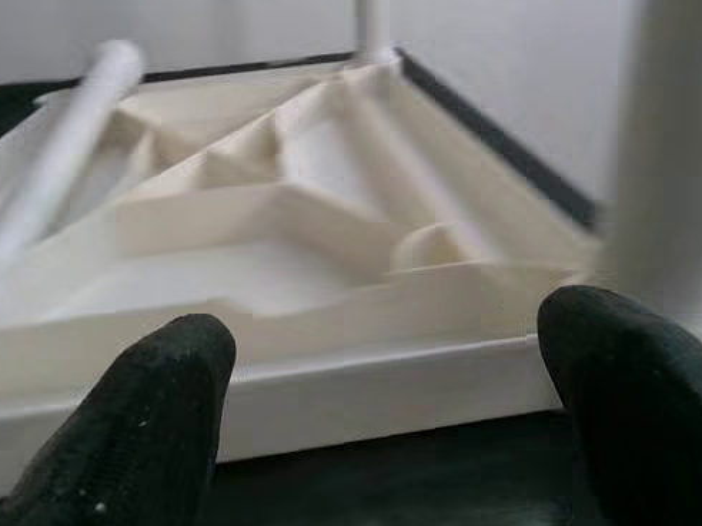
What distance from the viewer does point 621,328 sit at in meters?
0.078

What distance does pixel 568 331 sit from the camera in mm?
91

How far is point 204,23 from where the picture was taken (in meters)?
0.800

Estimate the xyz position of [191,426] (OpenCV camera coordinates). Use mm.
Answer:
(-22, 22, 79)

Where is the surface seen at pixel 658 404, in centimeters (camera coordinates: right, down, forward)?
(3.6, 1.7, 6.9)

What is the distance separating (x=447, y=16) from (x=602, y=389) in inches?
32.54

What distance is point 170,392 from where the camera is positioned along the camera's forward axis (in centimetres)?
7.4

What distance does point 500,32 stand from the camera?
0.825 metres

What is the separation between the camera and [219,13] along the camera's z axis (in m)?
0.796

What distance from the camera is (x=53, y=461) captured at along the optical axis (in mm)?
62

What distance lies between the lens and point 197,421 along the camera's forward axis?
81 millimetres

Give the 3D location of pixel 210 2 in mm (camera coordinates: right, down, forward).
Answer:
(-195, -361, 790)

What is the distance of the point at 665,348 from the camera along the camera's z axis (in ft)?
0.233
